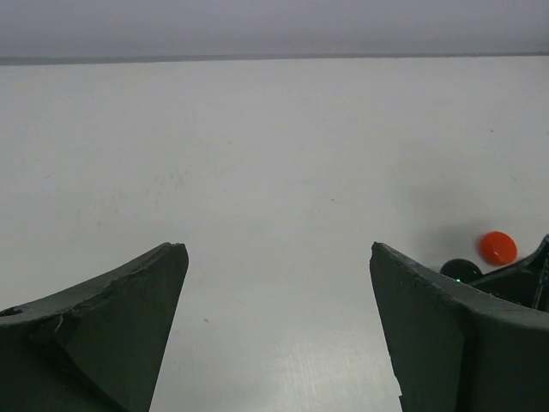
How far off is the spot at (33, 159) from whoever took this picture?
About 45.4 cm.

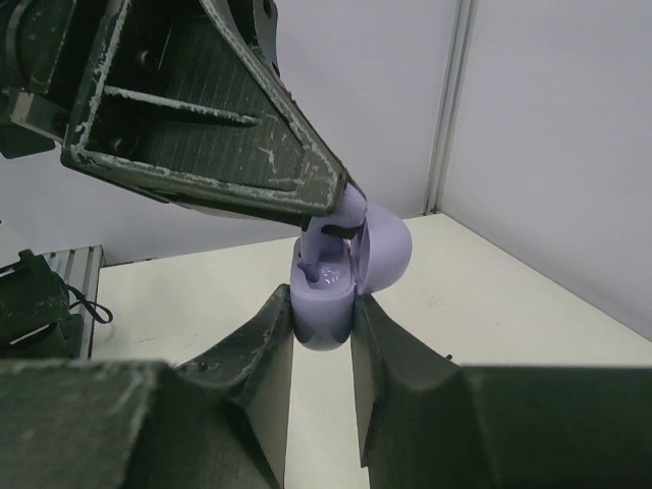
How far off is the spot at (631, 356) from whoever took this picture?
About 51.4 cm.

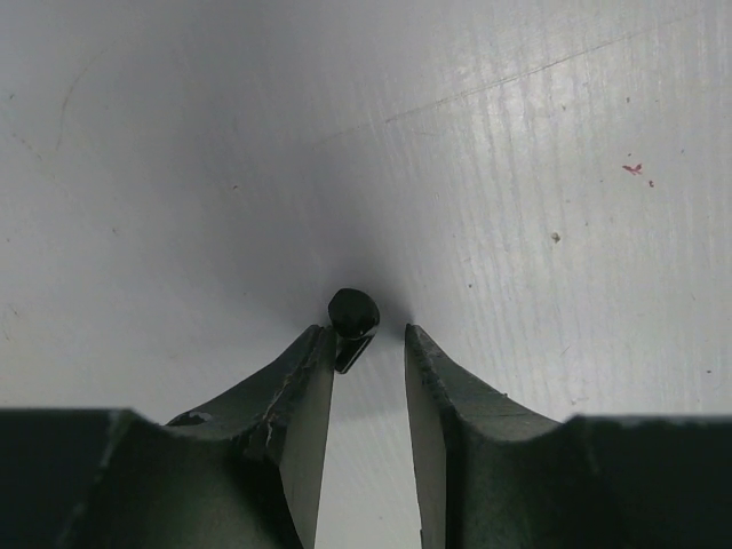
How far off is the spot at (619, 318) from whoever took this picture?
About 14.7 cm.

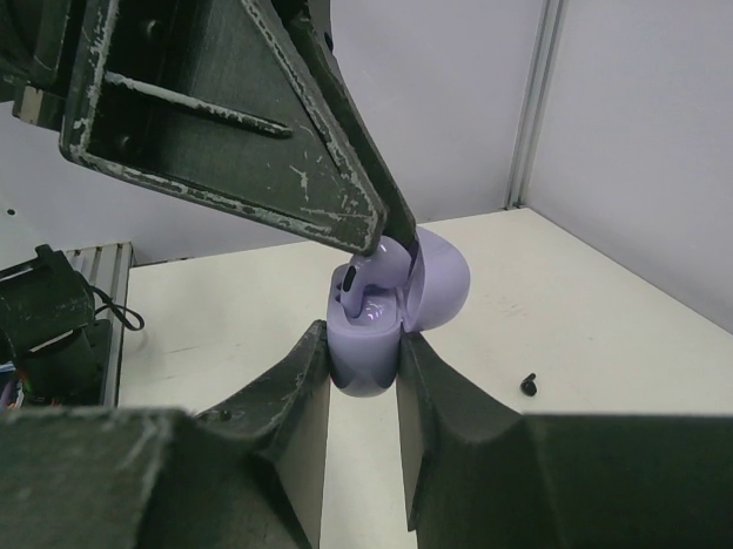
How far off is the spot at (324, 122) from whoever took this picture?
About 11.1 cm.

